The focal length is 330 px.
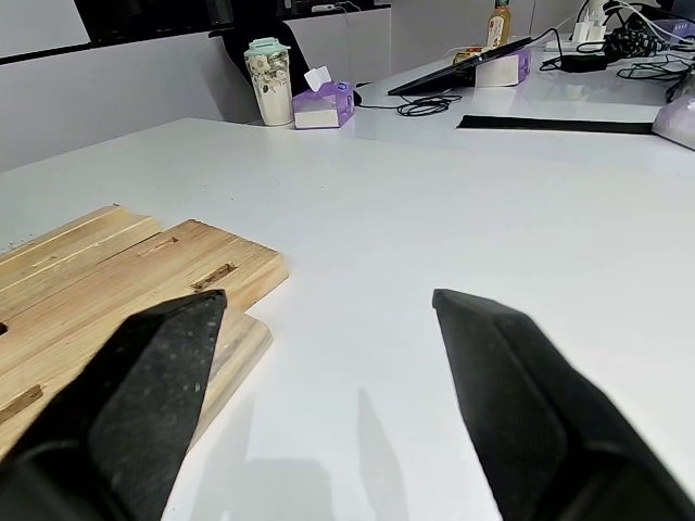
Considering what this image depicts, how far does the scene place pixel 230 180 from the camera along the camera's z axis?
0.480 metres

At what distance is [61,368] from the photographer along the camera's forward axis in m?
0.194

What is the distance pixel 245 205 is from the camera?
1.319 ft

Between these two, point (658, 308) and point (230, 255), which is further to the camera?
point (230, 255)

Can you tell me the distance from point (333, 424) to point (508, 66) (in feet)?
2.899

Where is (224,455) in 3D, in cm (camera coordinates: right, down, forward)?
(-5.6, 8.6, 16.3)

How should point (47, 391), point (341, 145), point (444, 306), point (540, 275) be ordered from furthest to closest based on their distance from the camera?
1. point (341, 145)
2. point (540, 275)
3. point (47, 391)
4. point (444, 306)

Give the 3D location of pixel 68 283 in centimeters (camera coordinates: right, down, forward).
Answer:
(-21.8, 0.3, 26.8)

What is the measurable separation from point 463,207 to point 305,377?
24.3 cm

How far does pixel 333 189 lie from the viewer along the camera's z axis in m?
0.414

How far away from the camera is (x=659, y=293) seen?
0.701ft

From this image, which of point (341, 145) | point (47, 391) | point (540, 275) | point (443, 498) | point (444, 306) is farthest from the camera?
point (341, 145)

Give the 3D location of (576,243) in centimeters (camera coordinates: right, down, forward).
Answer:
(19.2, -2.9, 26.6)

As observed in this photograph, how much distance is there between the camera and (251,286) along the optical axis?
24.8cm

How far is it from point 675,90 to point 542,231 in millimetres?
631

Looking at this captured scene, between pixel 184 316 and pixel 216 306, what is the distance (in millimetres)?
17

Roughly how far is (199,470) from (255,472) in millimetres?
28

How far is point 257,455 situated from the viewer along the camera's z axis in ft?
0.528

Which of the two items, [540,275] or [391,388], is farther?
[540,275]

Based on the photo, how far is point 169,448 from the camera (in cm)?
7.1

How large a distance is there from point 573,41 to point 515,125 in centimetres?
86.5

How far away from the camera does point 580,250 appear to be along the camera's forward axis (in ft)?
0.850
